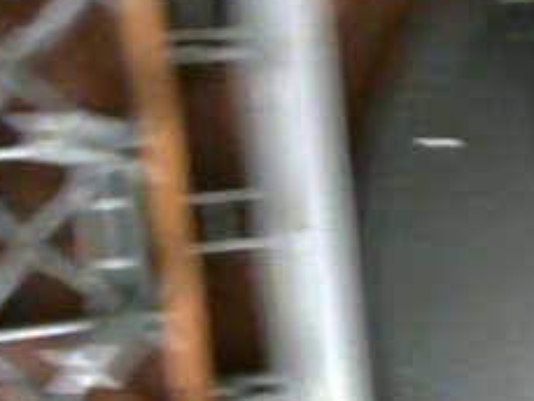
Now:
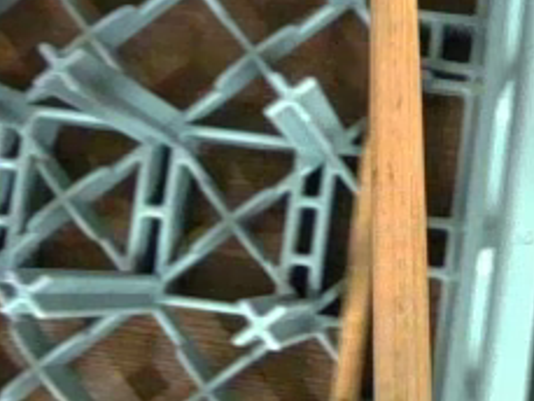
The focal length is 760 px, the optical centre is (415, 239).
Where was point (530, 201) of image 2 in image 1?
[312, 191]
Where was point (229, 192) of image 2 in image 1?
[20, 212]
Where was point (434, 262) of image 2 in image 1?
[250, 232]
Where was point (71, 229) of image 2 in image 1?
out of view
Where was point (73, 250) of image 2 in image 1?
out of view
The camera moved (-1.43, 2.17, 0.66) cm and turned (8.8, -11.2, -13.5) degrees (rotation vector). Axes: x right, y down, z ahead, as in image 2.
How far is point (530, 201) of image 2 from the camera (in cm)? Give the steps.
Same point in image 1: (312, 191)
Lens distortion: small
Corrected for the turn = (312, 191) rotated by (-8.8, 11.2, 13.5) degrees = (460, 302)
Parallax in y = 302 - 201 = 101 px
Pixels from centre = 302 - 239 = 63 px
Depth = (focal length × move down - pixels from centre × move ahead) / parallax = (760 × 2.17 - 63 × 0.66) / 101 = (1649.2 - 41.58) / 101 = 1607.62 / 101 = 15.9 cm
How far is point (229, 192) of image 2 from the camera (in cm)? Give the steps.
Same point in image 1: (20, 212)
Lens distortion: small
Corrected for the turn = (20, 212) rotated by (-8.8, 11.2, 13.5) degrees = (195, 258)
Parallax in y = 258 - 192 = 66 px
Pixels from centre = 258 - 239 = 19 px
Depth = (focal length × move down - pixels from centre × move ahead) / parallax = (760 × 2.17 - 19 × 0.66) / 66 = (1649.2 - 12.54) / 66 = 1636.66 / 66 = 24.8 cm
